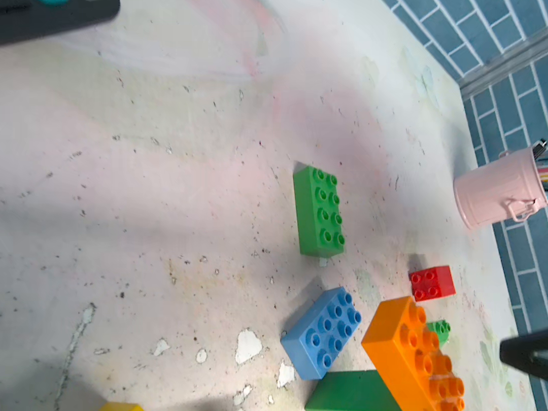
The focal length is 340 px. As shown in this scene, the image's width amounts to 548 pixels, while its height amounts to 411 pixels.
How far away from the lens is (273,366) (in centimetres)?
21.2

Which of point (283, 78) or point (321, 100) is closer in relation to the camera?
point (283, 78)

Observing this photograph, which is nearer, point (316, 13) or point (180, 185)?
point (180, 185)

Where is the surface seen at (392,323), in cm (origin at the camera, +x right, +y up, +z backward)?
(5.7, -5.3, -15.2)

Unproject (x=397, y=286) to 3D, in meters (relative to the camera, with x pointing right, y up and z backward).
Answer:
(0.131, -0.082, -0.340)

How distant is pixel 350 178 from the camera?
13.47 inches

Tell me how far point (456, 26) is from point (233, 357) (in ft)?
2.34

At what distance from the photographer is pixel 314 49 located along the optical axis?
0.37 m

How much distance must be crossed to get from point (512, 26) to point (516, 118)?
16.6cm

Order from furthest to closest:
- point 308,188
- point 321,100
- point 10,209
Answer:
point 321,100 > point 308,188 > point 10,209

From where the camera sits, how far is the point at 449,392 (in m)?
0.16

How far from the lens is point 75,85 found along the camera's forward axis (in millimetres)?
197

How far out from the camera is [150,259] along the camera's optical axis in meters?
0.19

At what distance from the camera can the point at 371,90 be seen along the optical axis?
437mm

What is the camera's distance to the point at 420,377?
0.15 meters

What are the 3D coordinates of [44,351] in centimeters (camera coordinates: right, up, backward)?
(-9.5, -5.8, -14.7)

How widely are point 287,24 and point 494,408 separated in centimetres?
51.7

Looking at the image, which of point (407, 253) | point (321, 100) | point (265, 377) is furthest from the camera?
point (407, 253)

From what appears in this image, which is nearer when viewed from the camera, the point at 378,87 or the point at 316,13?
the point at 316,13

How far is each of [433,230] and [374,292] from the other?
0.19 meters

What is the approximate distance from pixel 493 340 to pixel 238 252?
48.0 cm

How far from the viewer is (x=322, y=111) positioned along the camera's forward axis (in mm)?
347

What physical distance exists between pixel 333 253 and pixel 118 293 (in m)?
0.16
